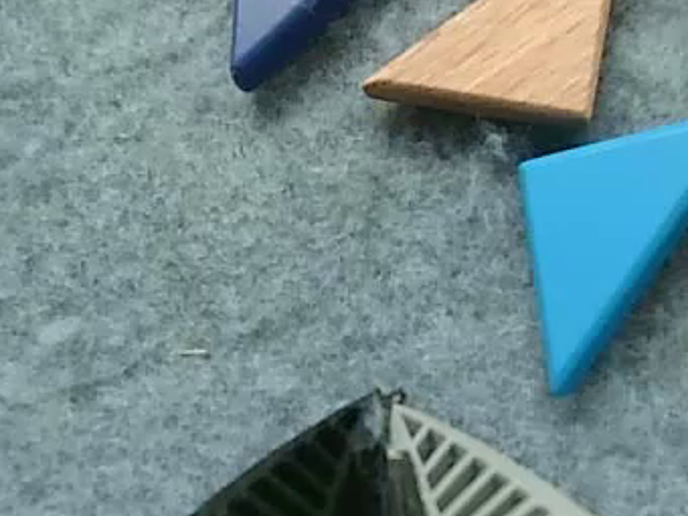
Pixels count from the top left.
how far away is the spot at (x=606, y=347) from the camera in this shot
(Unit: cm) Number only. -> 13.1
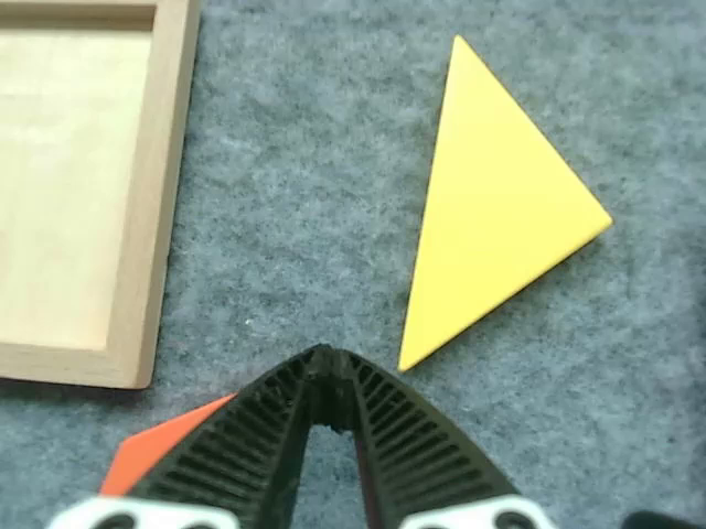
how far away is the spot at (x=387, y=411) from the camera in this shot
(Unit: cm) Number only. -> 10.2
